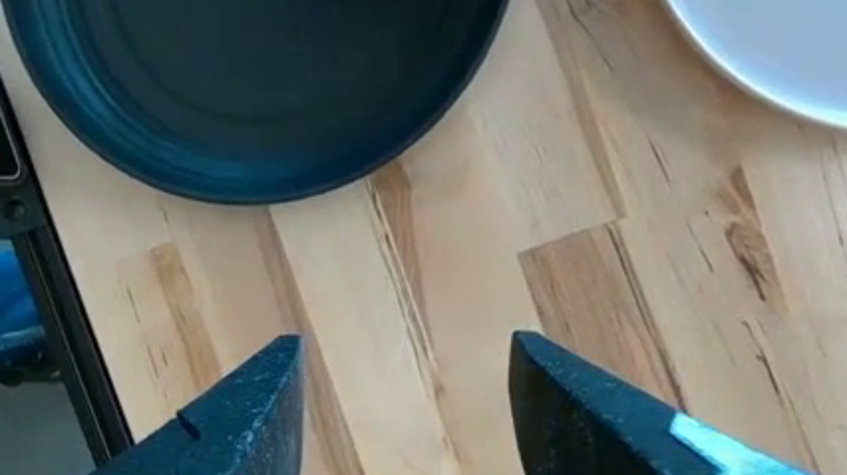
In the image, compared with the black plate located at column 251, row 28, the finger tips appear lower.
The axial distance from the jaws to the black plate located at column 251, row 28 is 18 centimeters.
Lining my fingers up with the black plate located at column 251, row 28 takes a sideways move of 5 centimeters to the left.
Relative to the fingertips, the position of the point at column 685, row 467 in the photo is lower.
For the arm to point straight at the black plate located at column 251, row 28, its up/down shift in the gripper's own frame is 5 centimeters up.
